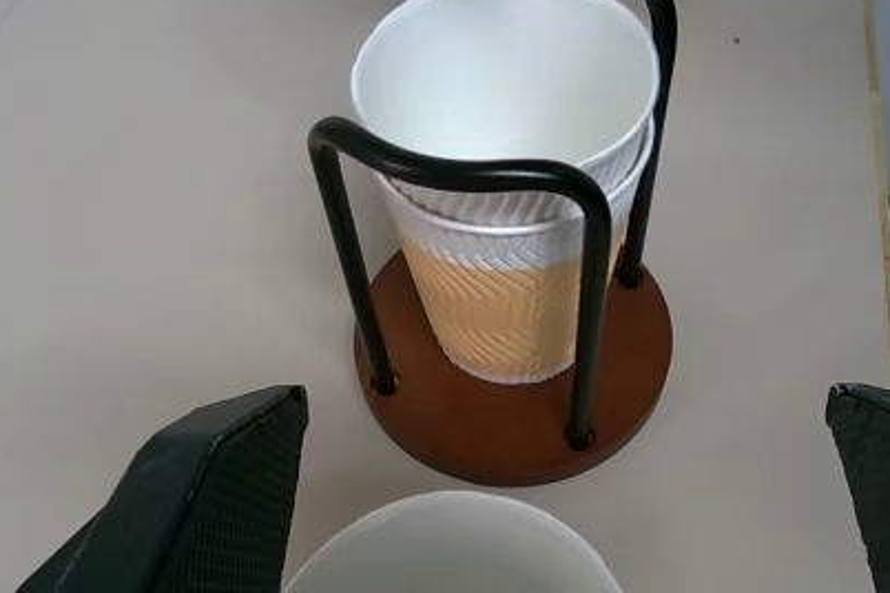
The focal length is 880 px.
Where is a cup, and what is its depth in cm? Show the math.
Position in the image: (497, 67)
Endpoints: (365, 40), (654, 97)
Apparent size = sqrt((654 - 365)**2 + (97 - 40)**2) = 295 px
Actual size ~ 7.2 cm
Depth = focal length * actual size / apparent size = 880 * 7.2 / 295 = 21.5 cm
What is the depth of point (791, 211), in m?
0.319
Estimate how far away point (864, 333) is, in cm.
29.1
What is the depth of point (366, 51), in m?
0.210
